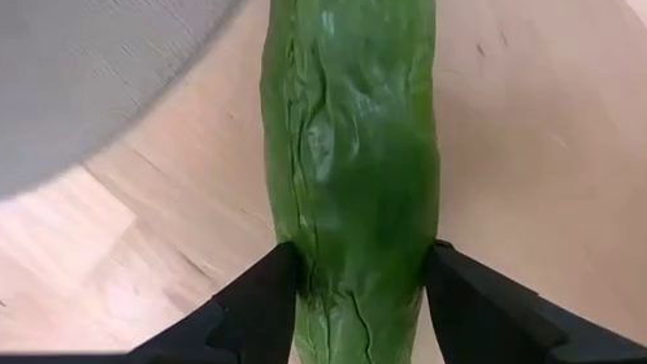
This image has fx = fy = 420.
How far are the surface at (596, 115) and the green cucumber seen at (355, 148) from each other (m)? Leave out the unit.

0.075

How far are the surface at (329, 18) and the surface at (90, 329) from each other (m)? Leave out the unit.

0.143

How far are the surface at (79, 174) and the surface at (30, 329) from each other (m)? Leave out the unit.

0.071

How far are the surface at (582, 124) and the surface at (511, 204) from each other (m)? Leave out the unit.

0.030

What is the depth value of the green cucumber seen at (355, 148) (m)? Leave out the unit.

0.086

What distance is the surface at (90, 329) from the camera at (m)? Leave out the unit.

0.154

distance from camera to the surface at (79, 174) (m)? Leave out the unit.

0.133

